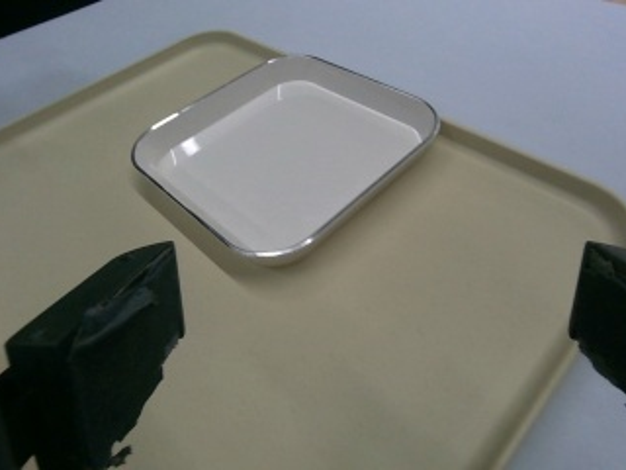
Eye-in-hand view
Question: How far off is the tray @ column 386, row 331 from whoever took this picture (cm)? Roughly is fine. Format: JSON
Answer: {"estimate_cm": 19}

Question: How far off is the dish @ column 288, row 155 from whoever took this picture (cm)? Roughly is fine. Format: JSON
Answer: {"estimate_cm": 27}

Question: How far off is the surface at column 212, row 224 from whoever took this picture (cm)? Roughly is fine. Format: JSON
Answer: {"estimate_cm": 24}

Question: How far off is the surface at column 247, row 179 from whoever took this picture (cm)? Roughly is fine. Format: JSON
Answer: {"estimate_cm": 26}

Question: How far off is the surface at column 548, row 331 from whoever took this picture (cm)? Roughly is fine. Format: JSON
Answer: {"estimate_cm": 17}

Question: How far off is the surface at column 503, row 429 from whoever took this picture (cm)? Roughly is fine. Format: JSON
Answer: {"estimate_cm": 15}

